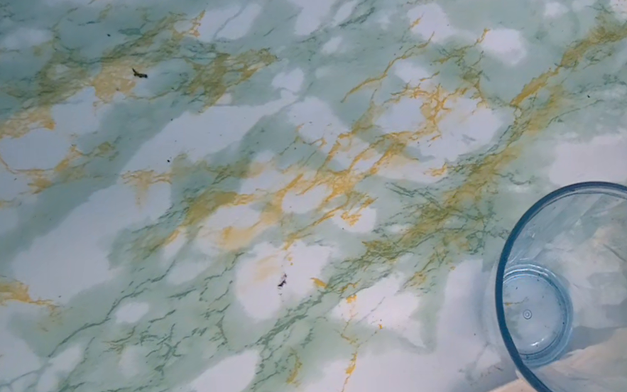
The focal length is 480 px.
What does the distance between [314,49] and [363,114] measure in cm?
5.5

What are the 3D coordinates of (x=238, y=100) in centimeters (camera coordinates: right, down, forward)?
(-4.2, -5.7, 35.5)

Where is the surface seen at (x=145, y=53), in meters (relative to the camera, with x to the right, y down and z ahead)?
(-0.098, -0.083, 0.375)

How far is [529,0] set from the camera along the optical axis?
33.7 centimetres

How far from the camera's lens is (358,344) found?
298 mm

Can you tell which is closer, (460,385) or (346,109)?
(460,385)

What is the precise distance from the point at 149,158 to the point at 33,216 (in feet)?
0.229

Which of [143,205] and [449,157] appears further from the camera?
[143,205]

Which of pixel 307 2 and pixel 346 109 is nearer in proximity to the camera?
pixel 346 109

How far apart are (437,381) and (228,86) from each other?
22.5 cm

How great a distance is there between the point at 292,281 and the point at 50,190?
0.494 feet

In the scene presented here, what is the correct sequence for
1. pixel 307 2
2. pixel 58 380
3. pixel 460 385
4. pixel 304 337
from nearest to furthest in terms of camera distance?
pixel 460 385, pixel 304 337, pixel 58 380, pixel 307 2

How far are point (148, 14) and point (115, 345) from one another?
0.199 m

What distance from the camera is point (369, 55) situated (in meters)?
0.347

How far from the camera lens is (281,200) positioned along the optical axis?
33.2 cm

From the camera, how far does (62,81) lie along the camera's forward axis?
378mm

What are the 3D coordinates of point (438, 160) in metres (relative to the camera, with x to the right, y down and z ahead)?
(0.083, -0.023, 0.318)

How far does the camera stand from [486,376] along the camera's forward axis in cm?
27.6

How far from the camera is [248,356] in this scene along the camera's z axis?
0.310 m

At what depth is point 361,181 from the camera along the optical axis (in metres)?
0.325

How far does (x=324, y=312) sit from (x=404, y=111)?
0.136 m

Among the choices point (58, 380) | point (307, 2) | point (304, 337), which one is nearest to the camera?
point (304, 337)

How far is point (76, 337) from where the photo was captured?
33.3cm
